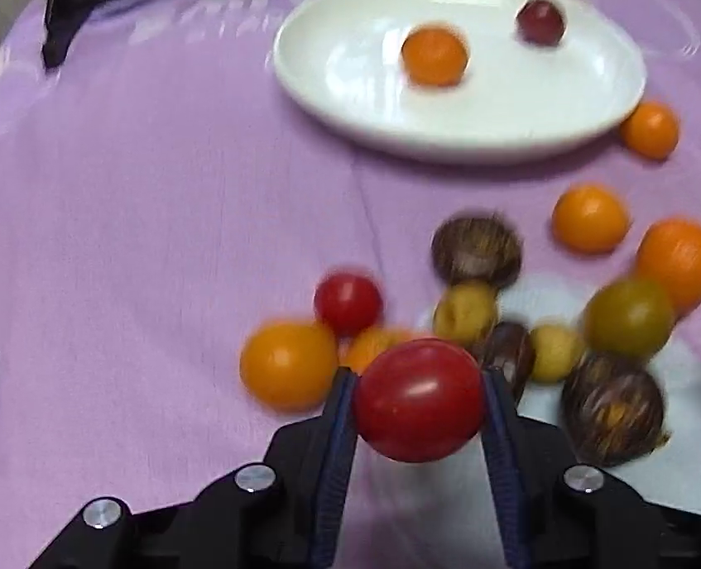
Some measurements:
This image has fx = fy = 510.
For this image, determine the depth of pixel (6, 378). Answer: 218 mm
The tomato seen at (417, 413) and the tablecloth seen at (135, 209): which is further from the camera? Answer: The tablecloth
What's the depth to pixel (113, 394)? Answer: 212 mm
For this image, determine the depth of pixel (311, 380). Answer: 187 mm
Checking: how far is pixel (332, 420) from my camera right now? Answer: 98 mm
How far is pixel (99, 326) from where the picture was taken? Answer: 233 mm
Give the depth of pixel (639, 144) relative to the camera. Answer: 265 mm
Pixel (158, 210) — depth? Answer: 274 mm
